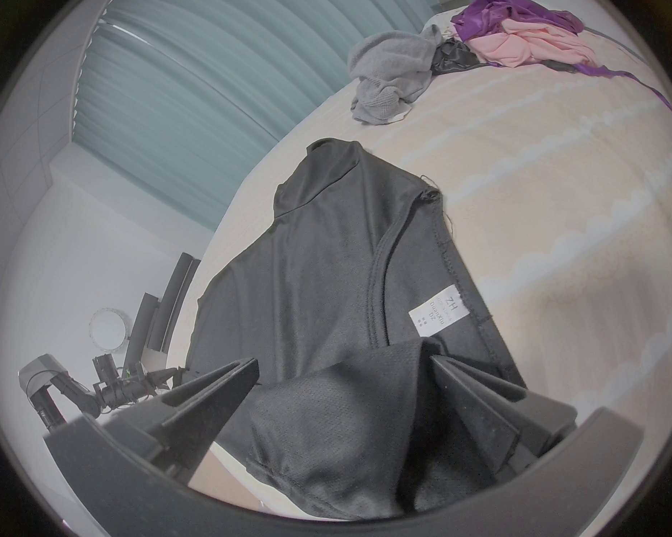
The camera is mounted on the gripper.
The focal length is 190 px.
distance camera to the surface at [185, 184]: 63.4in
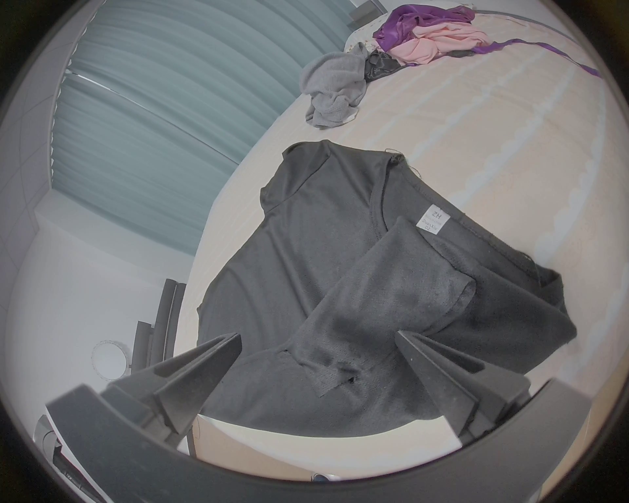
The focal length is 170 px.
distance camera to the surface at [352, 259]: 6.2in
